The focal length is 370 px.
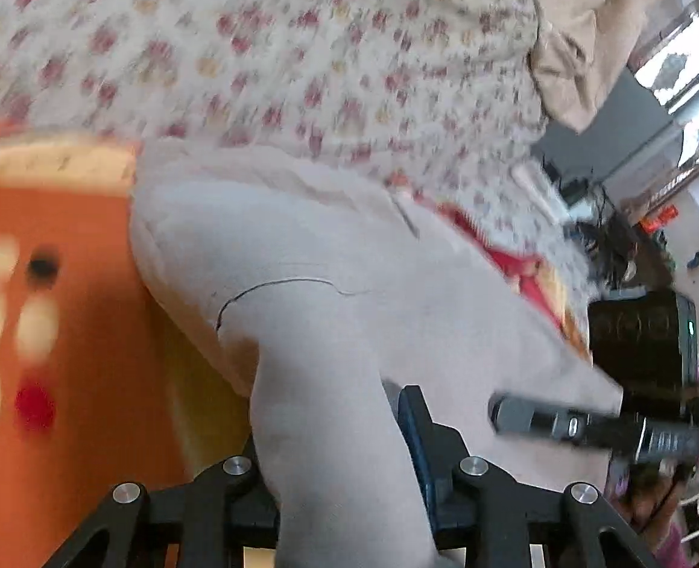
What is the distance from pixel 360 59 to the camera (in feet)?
1.452

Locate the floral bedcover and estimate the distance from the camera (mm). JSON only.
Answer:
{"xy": [237, 35], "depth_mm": 334}

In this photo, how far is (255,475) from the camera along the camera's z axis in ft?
0.261

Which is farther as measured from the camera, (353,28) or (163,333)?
(353,28)

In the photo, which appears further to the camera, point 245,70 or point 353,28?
point 353,28

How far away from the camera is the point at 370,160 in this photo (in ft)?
1.696

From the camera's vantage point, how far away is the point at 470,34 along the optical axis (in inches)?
19.68

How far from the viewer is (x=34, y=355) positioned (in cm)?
16.3

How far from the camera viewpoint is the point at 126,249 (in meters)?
0.255

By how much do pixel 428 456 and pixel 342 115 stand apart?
459 mm

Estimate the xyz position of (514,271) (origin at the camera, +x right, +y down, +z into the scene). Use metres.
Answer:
(0.248, -0.022, 0.524)

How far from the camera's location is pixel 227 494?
0.070 metres

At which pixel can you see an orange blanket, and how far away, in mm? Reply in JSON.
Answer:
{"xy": [56, 457], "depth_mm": 137}

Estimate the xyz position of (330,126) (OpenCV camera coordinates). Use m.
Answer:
(-0.024, -0.204, 0.454)

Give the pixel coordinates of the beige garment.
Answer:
(334, 349)

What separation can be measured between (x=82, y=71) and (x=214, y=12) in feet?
0.496

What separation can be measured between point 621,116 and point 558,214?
1.499 ft

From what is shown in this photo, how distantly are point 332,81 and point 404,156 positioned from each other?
0.561ft

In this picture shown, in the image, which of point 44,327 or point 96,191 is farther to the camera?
point 96,191

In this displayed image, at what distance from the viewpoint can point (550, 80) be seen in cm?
64.4
